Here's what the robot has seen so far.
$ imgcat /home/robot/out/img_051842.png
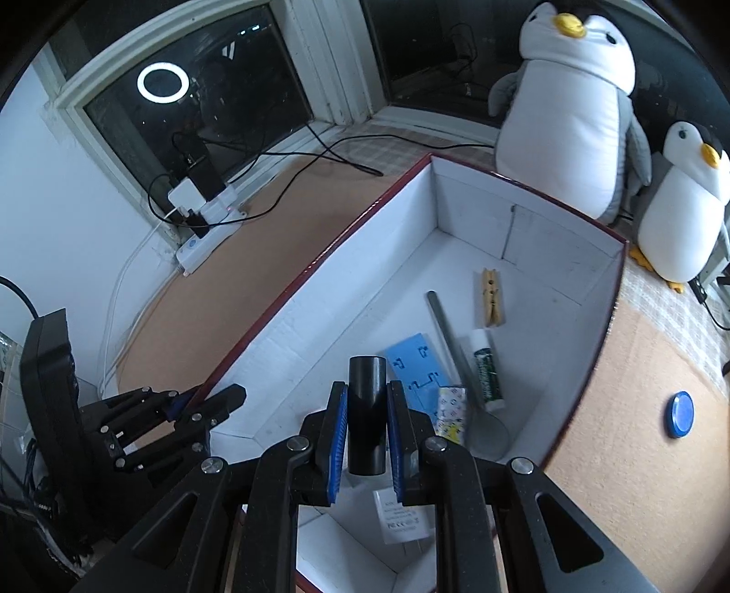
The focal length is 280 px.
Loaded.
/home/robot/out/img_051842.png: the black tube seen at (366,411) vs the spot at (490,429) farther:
the spot at (490,429)
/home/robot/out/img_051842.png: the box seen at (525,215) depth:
20.5 centimeters
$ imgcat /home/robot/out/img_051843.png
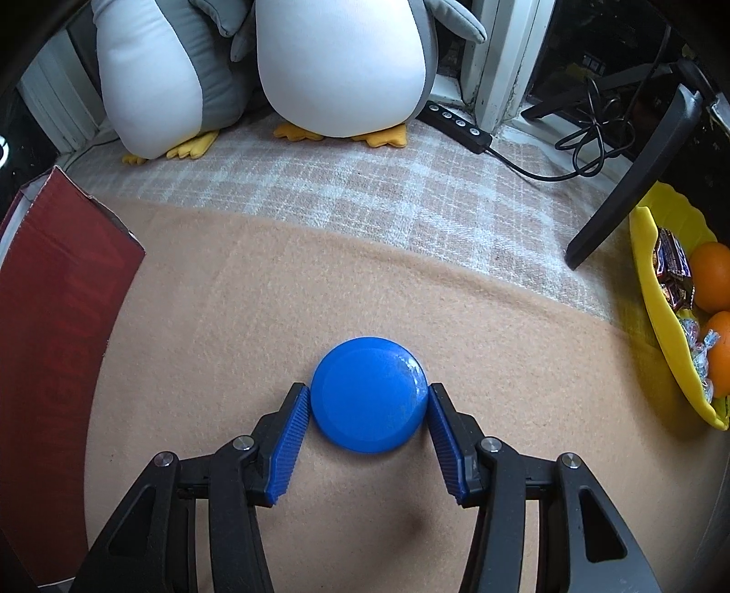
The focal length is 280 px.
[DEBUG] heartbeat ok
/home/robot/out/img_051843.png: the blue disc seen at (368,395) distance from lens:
10.9 centimeters
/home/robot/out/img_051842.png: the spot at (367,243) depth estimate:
22.1 centimeters
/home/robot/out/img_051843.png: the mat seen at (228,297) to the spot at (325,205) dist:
7.9 centimeters
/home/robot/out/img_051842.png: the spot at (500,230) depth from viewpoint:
24.2 centimeters
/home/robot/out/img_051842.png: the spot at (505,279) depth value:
25.9 centimeters
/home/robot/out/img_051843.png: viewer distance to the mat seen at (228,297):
14.2 centimeters
